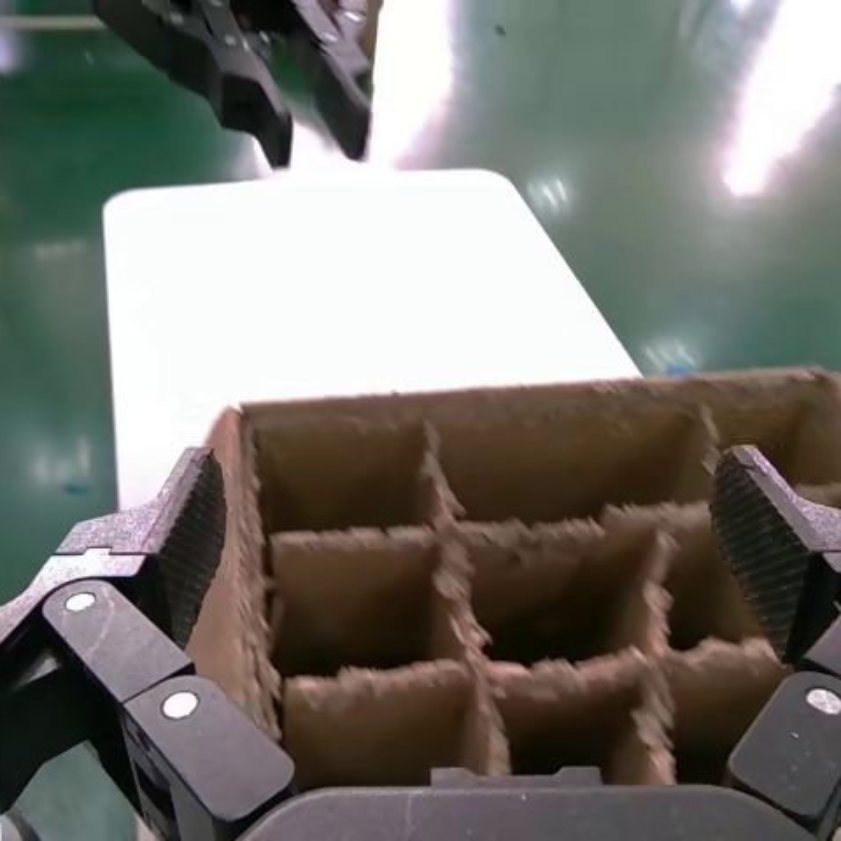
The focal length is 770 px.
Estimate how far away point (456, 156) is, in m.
2.646
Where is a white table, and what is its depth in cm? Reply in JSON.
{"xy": [332, 282], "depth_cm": 93.9}
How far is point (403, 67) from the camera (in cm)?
301.8
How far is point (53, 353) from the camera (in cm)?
186.7
